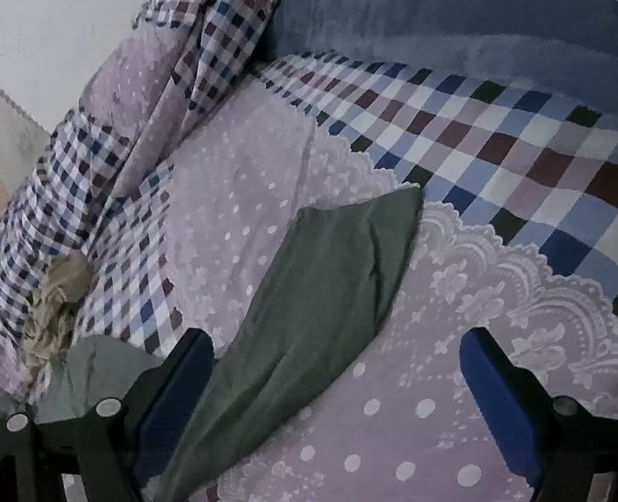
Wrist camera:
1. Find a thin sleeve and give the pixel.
(334,291)
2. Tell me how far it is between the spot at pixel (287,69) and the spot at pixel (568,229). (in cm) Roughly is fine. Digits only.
62
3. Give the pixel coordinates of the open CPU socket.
Not in view.
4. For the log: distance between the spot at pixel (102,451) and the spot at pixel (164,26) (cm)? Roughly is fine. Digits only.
75
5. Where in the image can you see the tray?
Tray not found.
